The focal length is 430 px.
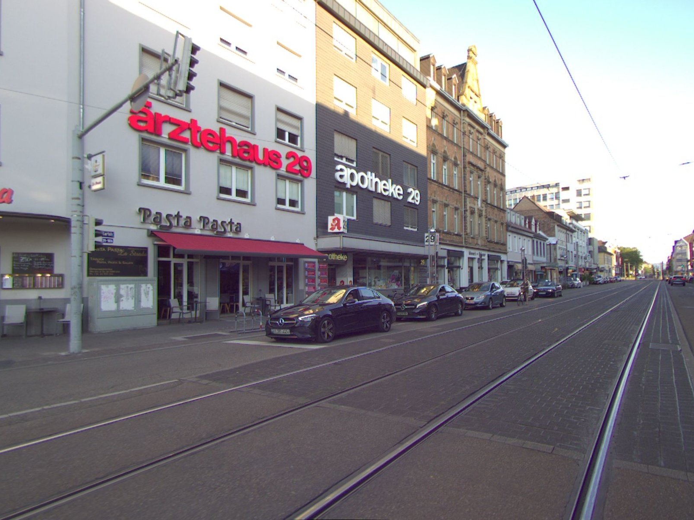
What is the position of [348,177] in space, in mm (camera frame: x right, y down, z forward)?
(125, -4583, 24610)

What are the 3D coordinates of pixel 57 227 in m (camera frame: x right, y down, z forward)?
(-8.68, -0.94, 12.70)

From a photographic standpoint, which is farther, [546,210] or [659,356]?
[546,210]

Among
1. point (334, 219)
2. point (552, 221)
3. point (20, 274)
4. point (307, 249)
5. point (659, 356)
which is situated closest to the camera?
point (659, 356)

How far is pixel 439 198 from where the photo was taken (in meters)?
35.4

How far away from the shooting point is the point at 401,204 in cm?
3002

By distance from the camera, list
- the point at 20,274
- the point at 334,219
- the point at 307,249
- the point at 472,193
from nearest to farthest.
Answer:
the point at 20,274
the point at 307,249
the point at 334,219
the point at 472,193

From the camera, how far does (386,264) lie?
106 ft

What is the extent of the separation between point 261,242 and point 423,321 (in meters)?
8.05

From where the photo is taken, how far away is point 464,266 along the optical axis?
39.2 metres

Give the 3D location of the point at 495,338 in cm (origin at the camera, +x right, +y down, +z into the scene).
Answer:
(344, 174, 990)

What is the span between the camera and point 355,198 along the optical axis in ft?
84.0

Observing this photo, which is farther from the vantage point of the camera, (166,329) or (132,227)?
(132,227)

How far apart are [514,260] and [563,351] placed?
4729 centimetres

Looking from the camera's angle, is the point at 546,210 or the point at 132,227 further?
the point at 546,210

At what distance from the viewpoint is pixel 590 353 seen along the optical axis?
795 cm

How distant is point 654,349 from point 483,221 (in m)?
36.6

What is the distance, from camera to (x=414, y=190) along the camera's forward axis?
103ft

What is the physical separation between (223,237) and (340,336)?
812cm

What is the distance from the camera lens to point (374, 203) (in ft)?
89.3

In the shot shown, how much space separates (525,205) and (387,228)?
191 ft

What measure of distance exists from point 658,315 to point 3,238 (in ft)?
67.7

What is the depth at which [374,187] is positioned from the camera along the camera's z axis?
88.9 feet
